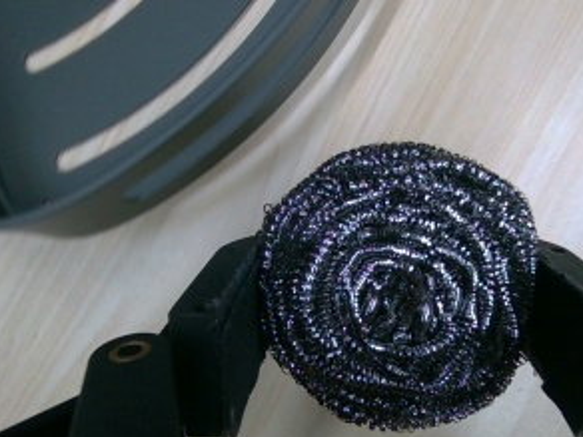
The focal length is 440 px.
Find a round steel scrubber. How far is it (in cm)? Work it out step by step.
Location: (396, 268)
Opposite edges: (399, 144), (399, 430)
Size in pixels = 430 - 144 = 286 px
True size: about 5.6 cm
Distance from the camera = focal length * true size / size in pixels = 440 * 5.6 / 286 = 8.6 cm
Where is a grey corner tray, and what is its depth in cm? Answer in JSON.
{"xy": [10, 114], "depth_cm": 16.5}
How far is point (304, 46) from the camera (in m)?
0.154
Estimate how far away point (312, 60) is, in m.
0.162
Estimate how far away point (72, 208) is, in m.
0.127
